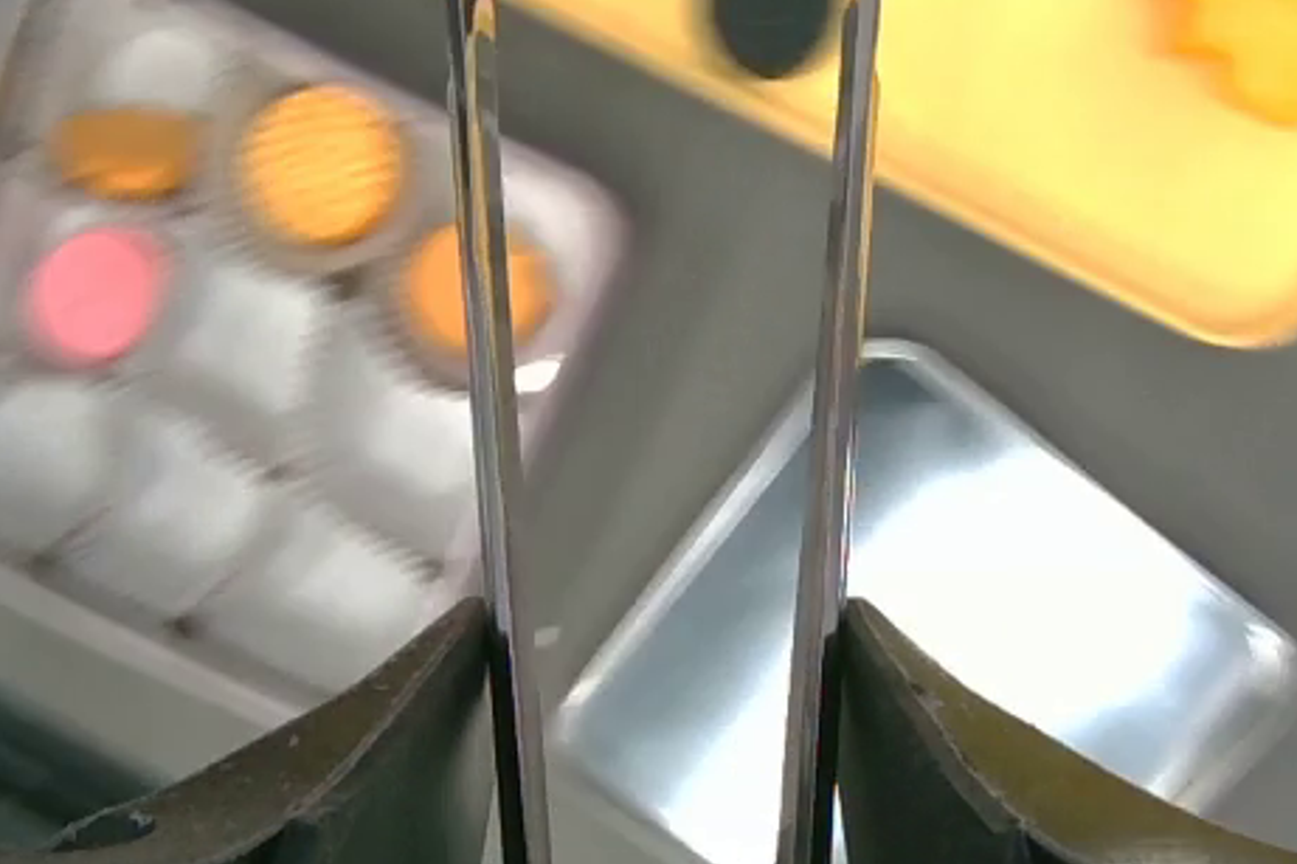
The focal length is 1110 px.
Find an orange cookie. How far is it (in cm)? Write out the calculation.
Pixel: (319, 156)
Opposite edges: (266, 220), (377, 108)
Size in the image = √((377 − 266)² + (220 − 108)²) = 158 px
Real size ≈ 4.9 cm
Depth = focal length × real size / size in the image = 1110 × 4.9 / 158 = 34.4 cm
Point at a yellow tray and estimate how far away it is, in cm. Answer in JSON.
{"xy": [1039, 119], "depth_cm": 34.1}
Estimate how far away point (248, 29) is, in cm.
33.6
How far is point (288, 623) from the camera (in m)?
0.344
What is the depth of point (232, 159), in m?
0.334
